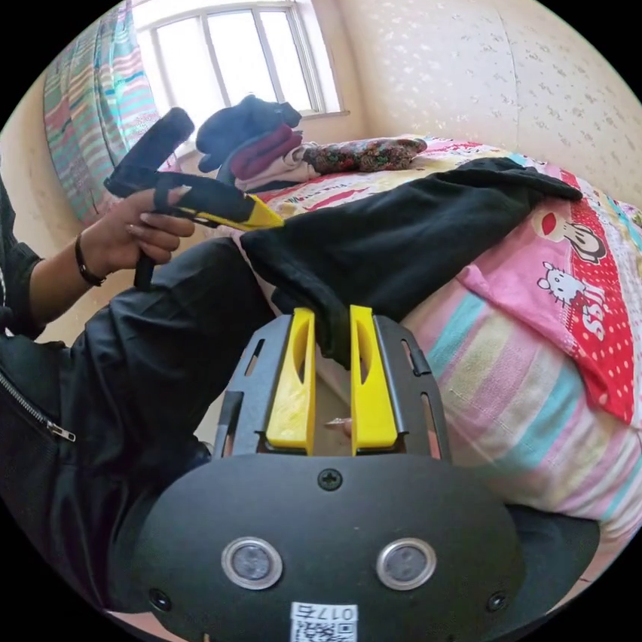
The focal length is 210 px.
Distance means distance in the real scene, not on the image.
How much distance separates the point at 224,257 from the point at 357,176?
0.460 m

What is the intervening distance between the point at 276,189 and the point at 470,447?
0.850m

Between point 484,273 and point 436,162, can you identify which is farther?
point 436,162

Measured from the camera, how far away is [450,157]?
0.616 m

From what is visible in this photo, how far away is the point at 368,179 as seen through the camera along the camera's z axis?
0.511m

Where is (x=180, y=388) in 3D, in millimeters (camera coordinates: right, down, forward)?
(-242, 116, 307)

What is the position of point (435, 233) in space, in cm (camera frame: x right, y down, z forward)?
(13.1, -10.1, 20.9)

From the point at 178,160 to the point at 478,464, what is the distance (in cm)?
190.3

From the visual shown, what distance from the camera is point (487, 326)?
156mm

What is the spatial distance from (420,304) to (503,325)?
3.32 inches

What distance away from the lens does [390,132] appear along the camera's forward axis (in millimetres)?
1567

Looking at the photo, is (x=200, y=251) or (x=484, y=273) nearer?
(x=484, y=273)

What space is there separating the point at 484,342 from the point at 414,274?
0.096 m

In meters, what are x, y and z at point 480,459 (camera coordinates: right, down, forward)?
(0.148, 0.131, 0.138)

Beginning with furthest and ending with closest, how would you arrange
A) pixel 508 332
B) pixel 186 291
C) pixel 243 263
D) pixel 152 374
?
pixel 243 263 → pixel 186 291 → pixel 152 374 → pixel 508 332

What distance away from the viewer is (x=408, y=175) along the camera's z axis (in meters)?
0.485

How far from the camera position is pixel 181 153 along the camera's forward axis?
1057mm

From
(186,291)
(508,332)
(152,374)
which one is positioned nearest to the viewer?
(508,332)

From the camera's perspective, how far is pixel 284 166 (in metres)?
0.607

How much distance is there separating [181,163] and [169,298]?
4.933 ft

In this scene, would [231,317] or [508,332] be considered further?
[231,317]

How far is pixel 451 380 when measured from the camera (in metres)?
0.162

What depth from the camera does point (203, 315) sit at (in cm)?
37.6
